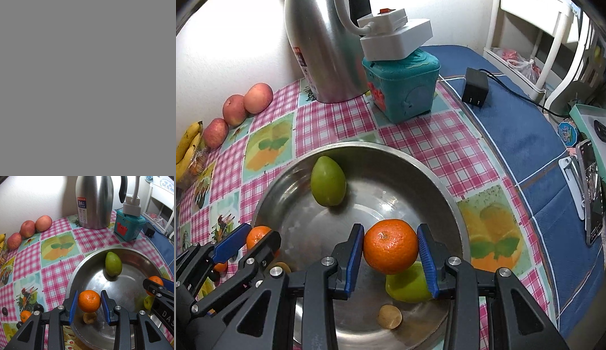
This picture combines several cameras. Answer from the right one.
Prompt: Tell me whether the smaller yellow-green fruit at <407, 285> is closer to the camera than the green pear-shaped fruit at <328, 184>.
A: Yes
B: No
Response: A: Yes

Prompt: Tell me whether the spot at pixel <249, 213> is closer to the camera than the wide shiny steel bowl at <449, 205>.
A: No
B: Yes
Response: A: No

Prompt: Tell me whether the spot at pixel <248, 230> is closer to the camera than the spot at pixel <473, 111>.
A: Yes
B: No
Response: A: Yes

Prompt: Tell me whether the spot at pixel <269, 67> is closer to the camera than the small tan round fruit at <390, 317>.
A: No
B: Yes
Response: A: No

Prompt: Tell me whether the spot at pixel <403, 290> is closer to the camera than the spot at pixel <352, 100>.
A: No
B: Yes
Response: B: Yes

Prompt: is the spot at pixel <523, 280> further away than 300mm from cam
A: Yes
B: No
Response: B: No

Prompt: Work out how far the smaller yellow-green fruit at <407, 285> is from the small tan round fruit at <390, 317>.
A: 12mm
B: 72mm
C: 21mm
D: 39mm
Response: D: 39mm

